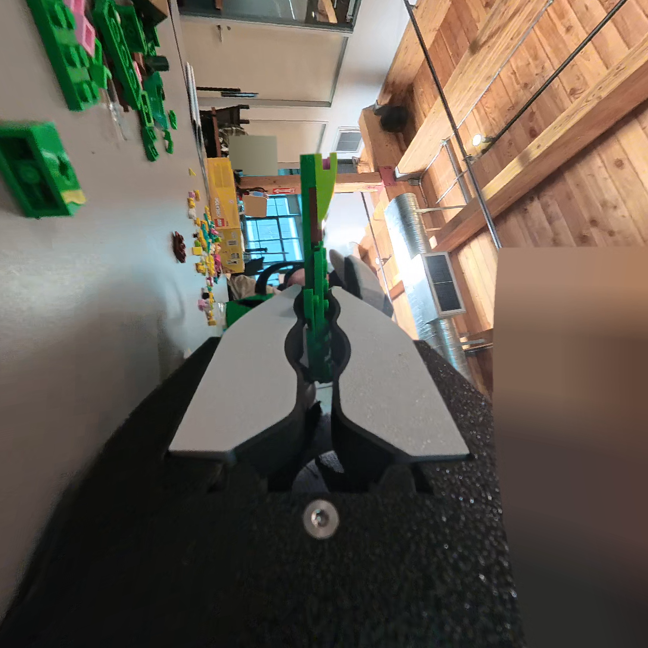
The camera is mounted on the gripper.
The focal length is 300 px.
Please report the distance between the lens and the spot at (x=306, y=366).
About 5.2 inches
Please report the distance between the lens and the spot at (x=206, y=179).
About 24.0 inches
Please report the distance between the lens and the spot at (x=477, y=381).
About 147.6 inches
